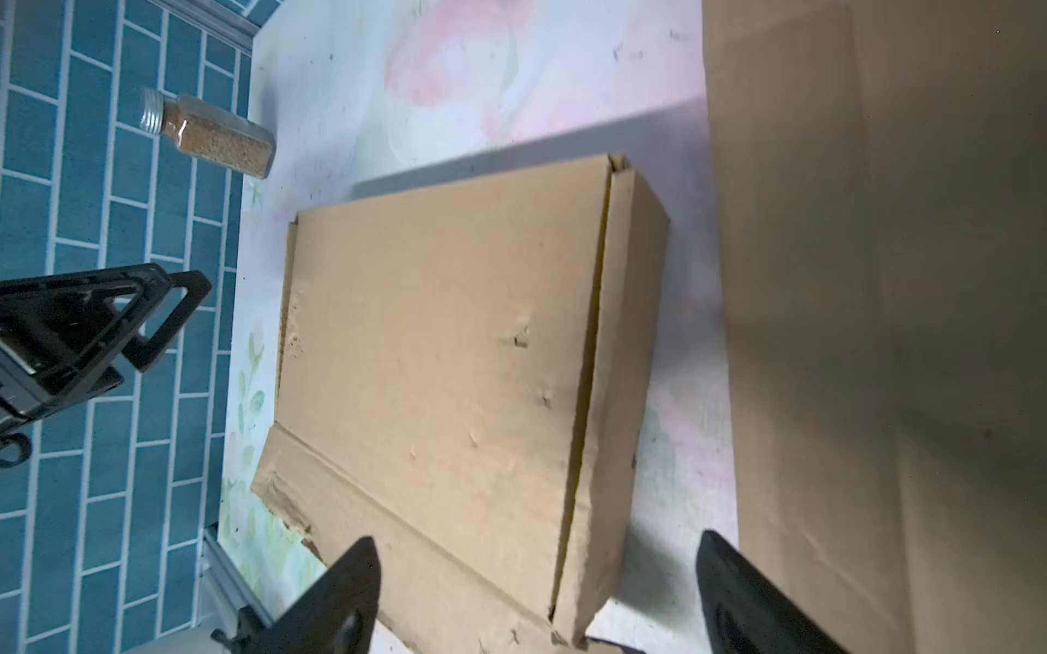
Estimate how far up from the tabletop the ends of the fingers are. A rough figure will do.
The drop is 4 in.
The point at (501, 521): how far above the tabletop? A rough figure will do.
It's 2 in up.
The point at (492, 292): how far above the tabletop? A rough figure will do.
Its height is 2 in.
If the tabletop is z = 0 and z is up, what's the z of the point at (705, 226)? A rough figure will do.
It's 0 in up.
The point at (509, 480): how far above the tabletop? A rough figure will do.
It's 2 in up.
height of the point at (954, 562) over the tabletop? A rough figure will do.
Its height is 0 in.
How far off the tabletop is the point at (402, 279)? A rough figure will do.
It's 2 in up.
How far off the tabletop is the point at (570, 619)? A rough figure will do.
Its height is 2 in.
